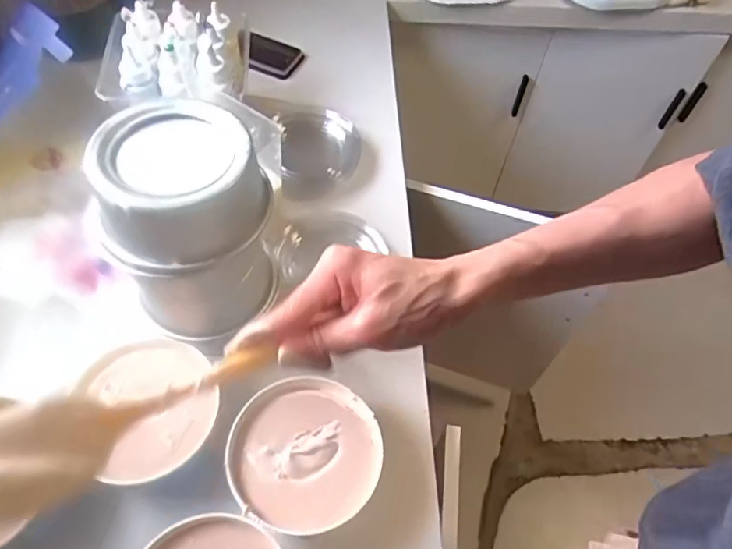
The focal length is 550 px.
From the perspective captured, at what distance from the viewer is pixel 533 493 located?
139.9cm

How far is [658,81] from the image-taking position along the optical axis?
1.371 metres

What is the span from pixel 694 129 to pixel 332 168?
1171 mm

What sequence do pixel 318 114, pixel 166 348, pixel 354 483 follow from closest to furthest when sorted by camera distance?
pixel 354 483, pixel 166 348, pixel 318 114

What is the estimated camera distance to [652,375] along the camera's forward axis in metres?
1.395

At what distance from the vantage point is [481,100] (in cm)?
142.2

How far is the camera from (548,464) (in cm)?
143.7

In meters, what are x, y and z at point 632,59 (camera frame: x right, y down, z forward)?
(0.632, -0.509, 1.312)

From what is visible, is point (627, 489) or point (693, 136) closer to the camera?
point (627, 489)

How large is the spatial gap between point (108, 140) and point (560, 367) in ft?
3.996

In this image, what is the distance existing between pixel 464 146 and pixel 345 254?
1276 millimetres

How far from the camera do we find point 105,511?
60.2 cm

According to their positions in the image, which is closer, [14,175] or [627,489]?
[14,175]

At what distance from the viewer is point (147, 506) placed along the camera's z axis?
24.16 inches

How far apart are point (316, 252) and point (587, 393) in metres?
0.973

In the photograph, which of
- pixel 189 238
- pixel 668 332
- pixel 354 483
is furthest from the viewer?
pixel 668 332

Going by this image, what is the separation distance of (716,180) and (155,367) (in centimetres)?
56.0

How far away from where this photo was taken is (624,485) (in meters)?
1.384

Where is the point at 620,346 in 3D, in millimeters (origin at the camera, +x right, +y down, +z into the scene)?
(622, 176, 1352)

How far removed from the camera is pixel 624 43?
4.183 feet

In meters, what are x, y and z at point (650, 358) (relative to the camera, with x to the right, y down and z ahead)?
(0.702, 0.206, 1.366)

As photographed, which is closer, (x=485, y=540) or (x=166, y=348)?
(x=166, y=348)

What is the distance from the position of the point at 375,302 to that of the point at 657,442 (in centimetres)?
145.2
